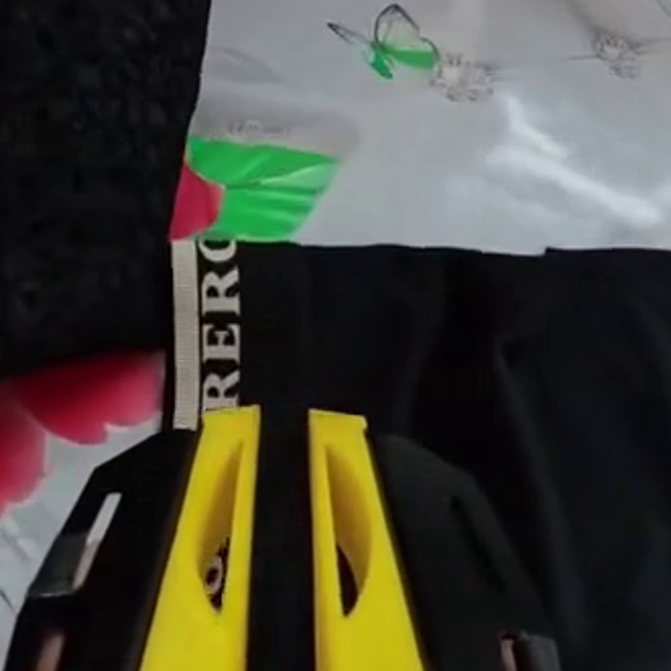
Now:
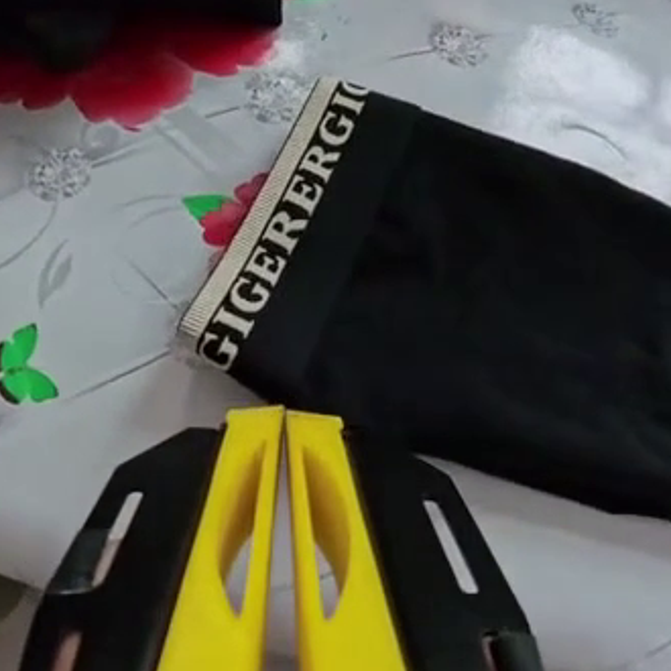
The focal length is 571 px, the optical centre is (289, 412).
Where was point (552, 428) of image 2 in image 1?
out of view
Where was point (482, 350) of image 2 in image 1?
out of view
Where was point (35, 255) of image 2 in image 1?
out of view
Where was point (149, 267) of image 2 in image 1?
out of view
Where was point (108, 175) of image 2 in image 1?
out of view
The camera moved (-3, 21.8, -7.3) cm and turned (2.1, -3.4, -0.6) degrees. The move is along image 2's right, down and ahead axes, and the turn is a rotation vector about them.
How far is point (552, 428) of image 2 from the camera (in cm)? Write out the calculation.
Match in image 1: out of view, so can't triangulate
Depth ≈ 25.4 cm
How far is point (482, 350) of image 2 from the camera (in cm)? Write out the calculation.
Match in image 1: out of view, so can't triangulate
Depth ≈ 26.0 cm
